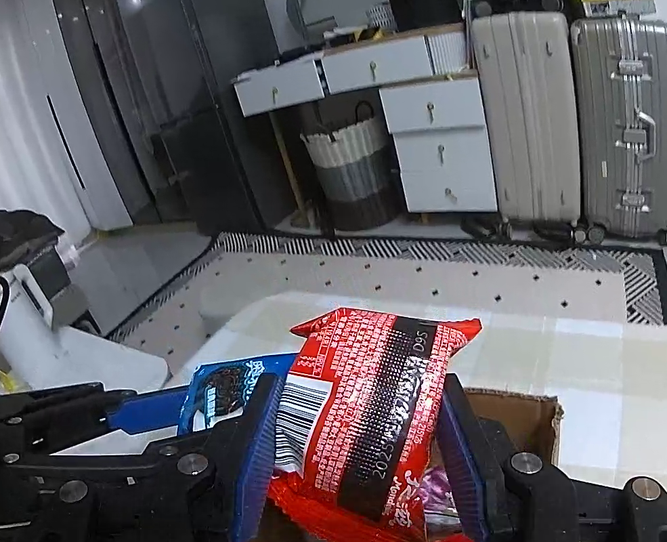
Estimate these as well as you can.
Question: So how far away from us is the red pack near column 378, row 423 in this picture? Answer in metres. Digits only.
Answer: 0.11

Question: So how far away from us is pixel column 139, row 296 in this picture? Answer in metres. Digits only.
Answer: 1.94

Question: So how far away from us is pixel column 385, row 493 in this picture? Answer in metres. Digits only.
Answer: 0.10

